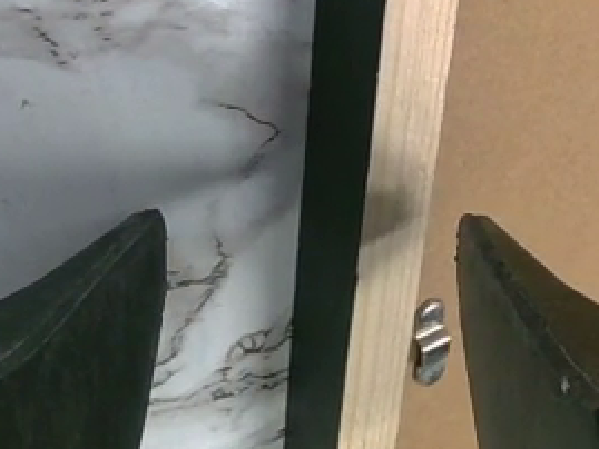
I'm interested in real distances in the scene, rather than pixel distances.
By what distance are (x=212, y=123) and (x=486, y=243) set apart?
0.05 m

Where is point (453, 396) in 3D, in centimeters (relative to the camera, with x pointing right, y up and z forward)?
(3.7, -4.1, 21.6)

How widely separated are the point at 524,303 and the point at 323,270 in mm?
69

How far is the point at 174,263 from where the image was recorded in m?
0.16

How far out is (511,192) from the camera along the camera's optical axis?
0.19m

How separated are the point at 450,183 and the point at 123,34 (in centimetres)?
7.6

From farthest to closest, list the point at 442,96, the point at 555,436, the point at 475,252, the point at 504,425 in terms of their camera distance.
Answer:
the point at 442,96 > the point at 475,252 > the point at 504,425 > the point at 555,436

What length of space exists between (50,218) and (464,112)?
80 millimetres

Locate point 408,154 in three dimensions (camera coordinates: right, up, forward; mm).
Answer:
(19, 12, 153)

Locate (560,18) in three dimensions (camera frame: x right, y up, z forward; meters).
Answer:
(0.053, 0.041, 0.170)

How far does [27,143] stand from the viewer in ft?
0.44

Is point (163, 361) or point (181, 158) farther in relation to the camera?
point (163, 361)

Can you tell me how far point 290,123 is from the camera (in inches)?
6.27

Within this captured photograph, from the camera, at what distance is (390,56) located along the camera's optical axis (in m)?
0.14

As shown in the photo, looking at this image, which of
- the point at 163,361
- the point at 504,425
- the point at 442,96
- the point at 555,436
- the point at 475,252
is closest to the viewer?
the point at 555,436

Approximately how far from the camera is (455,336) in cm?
20.4

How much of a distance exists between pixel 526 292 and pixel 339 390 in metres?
0.08

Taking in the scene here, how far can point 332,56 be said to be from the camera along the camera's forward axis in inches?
5.83

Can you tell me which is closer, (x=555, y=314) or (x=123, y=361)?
(x=555, y=314)

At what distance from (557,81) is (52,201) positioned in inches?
4.10

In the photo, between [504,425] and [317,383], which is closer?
[504,425]

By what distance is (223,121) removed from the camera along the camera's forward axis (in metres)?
0.15

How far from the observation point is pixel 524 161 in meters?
0.19
